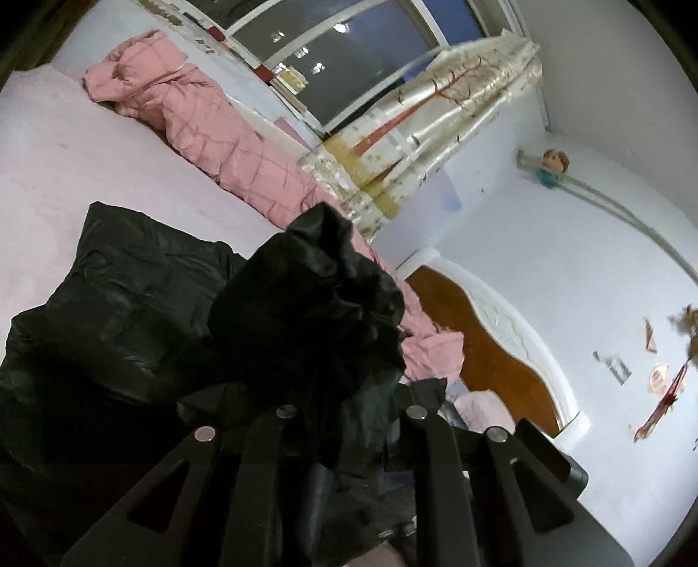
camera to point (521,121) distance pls 53.5 inches from the camera.
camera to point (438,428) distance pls 2.8 inches from the camera.
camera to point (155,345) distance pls 7.5 inches from the camera.
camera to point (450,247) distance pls 67.2 inches from the camera.
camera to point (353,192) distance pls 45.1 inches from the camera.
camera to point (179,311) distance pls 9.7 inches from the camera.
